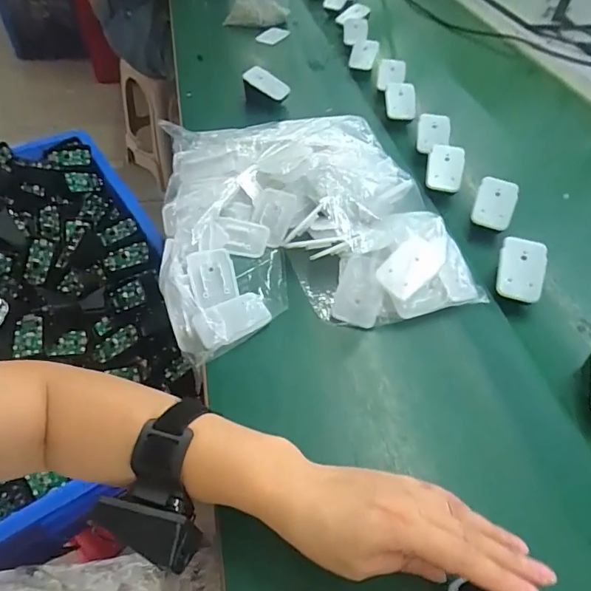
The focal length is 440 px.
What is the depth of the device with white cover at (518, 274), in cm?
44.9
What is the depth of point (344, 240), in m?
0.454
